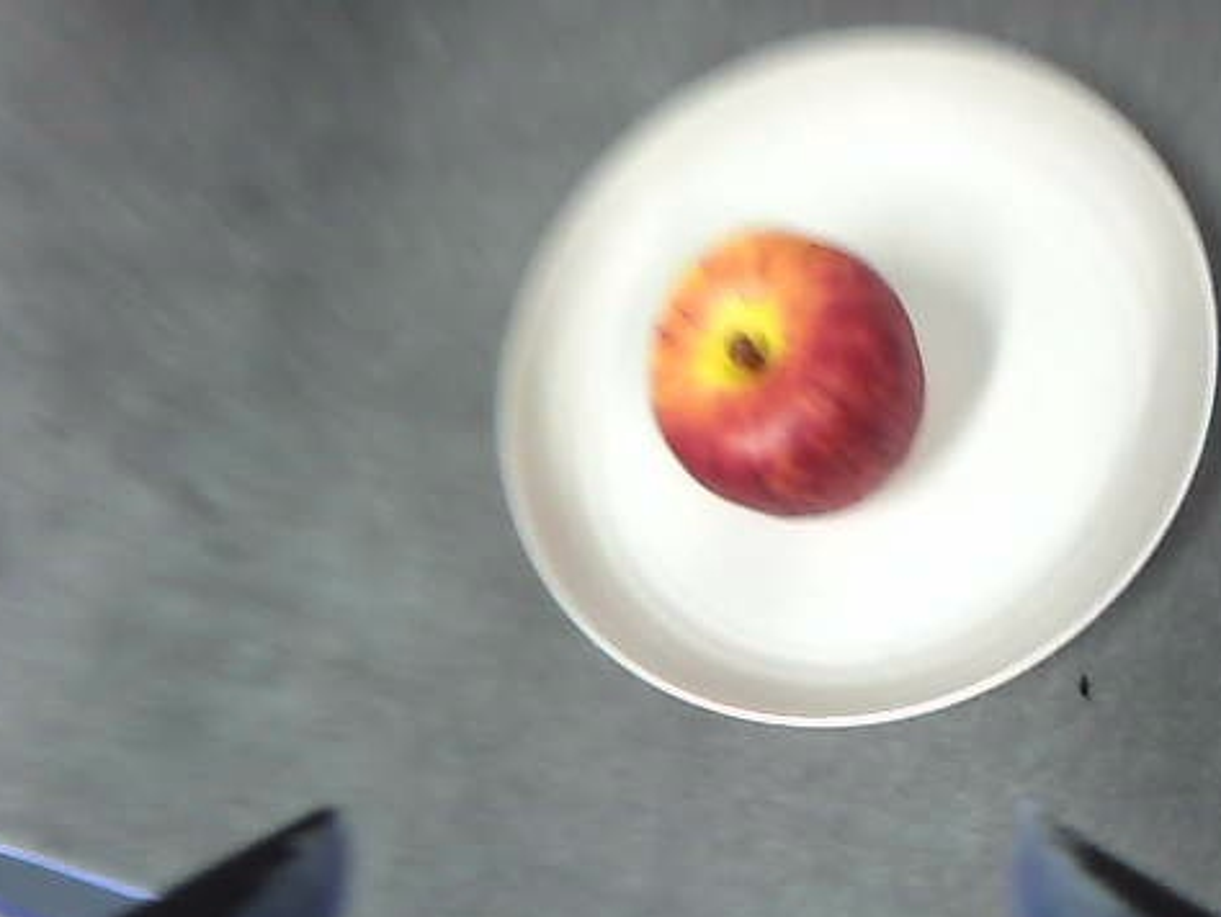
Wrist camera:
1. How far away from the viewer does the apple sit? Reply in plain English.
It's 0.287 metres away.
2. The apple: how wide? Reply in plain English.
0.073 metres or so.
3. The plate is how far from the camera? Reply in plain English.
Depth: 0.340 metres.
